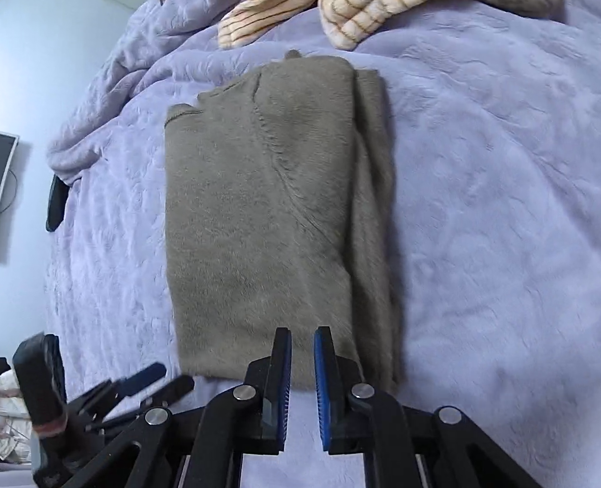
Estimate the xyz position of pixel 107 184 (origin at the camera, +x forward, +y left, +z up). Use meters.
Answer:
(0.461, 0.375, 0.124)

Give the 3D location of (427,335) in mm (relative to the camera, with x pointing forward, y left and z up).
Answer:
(157, -78, -55)

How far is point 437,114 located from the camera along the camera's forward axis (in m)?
0.173

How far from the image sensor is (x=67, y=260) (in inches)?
22.09

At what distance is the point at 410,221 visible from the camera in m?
0.179

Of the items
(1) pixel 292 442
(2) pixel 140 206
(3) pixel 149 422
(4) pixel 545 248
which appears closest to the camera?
(3) pixel 149 422

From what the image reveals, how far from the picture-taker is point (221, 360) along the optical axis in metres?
0.212

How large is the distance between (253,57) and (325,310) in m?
0.277

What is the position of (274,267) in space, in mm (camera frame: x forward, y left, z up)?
(191, 18, -15)

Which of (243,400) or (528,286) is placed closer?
(243,400)

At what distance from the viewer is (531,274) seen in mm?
128

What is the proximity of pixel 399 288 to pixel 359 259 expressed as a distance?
0.116ft

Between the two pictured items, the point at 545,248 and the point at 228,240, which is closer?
the point at 545,248

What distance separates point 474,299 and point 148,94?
58.9cm

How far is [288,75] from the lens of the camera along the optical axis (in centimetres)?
19.0

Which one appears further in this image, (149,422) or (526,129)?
(526,129)

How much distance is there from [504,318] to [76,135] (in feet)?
2.894

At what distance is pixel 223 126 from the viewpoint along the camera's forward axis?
23.6 centimetres

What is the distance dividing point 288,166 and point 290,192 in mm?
19

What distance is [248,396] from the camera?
0.240 feet

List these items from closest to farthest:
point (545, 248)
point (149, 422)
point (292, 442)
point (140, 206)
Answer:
1. point (149, 422)
2. point (545, 248)
3. point (292, 442)
4. point (140, 206)

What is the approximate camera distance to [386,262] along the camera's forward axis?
0.183m

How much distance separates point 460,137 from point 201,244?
8.13 inches
